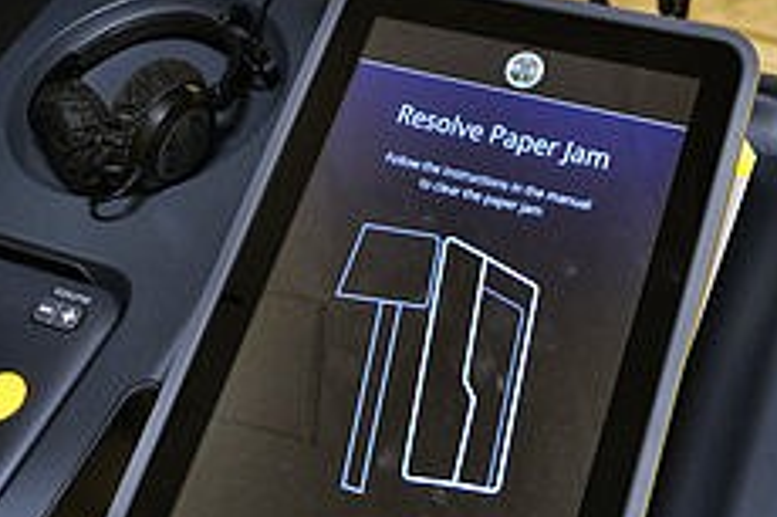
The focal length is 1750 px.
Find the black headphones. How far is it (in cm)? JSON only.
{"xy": [146, 106], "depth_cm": 104.1}
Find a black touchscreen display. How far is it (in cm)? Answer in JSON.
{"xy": [423, 403], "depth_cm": 87.9}
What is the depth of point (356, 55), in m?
0.985
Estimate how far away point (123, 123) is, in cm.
104.7
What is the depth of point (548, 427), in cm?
85.8
